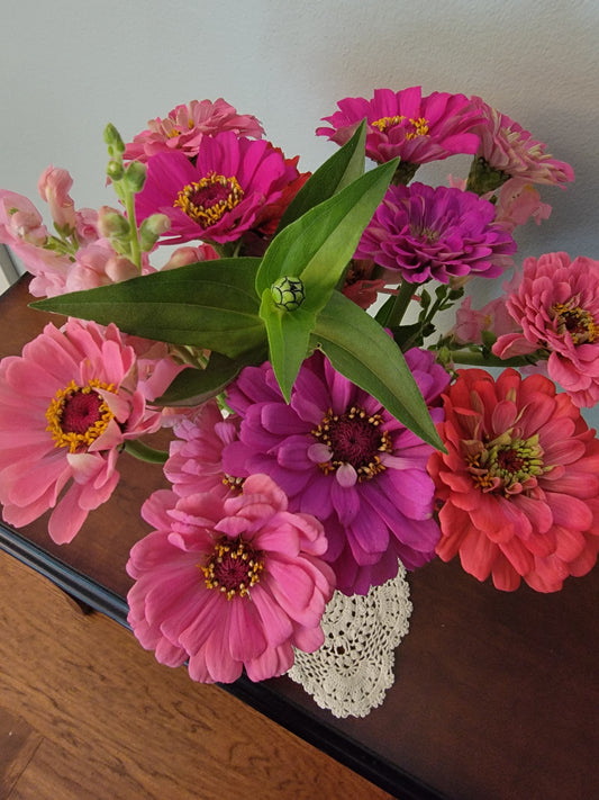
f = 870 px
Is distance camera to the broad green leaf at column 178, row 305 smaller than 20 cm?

No.

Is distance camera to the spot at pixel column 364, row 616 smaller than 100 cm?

Yes.

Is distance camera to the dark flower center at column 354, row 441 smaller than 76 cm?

Yes.

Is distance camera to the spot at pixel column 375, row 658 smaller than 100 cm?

Yes.

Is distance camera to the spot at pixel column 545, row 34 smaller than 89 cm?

Yes.

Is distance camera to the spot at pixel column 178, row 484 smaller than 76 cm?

Yes.

